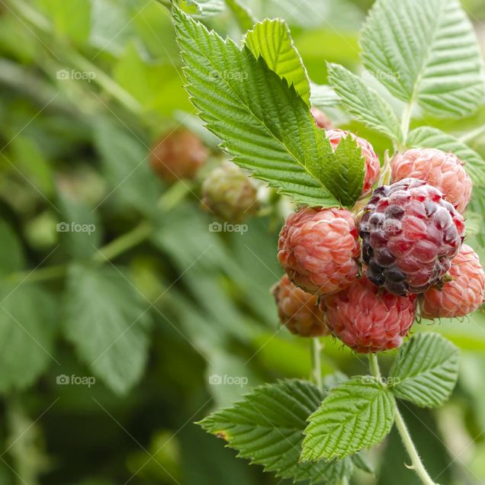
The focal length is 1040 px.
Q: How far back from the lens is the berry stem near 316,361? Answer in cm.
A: 15.1 cm.
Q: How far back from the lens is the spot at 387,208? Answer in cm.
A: 12.3 cm.
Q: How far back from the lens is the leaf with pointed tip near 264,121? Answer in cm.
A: 12.6 cm.
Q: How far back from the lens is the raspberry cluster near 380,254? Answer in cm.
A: 12.2 cm.
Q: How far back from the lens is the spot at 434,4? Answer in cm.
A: 16.7 cm.
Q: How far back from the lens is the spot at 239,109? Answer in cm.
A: 12.6 cm.
